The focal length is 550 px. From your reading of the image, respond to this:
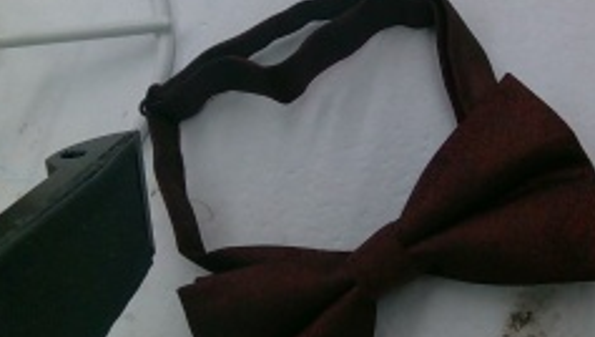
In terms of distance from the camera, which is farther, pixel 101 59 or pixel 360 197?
pixel 101 59

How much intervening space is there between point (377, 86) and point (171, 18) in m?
0.086

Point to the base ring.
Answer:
[11, 36]

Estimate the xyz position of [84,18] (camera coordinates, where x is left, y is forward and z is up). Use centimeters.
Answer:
(8.5, 22.3, 6.0)

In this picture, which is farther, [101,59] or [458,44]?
[101,59]

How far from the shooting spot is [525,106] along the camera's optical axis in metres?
0.140

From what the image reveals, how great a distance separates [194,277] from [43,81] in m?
0.103

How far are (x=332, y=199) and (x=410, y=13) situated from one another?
6.6 cm

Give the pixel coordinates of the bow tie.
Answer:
[473, 225]

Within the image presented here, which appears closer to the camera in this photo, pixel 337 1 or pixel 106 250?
pixel 106 250

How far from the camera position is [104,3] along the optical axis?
0.221m

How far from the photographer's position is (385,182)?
169 millimetres

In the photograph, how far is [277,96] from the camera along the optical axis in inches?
7.33

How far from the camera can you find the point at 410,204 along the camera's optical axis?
0.482 feet

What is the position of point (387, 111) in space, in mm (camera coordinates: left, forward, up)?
(-29, 173, 18)

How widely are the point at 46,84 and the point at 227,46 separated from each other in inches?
3.23

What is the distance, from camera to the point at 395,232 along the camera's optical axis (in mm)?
145

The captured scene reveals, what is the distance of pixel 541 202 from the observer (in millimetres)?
137

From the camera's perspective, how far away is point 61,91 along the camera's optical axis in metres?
0.218
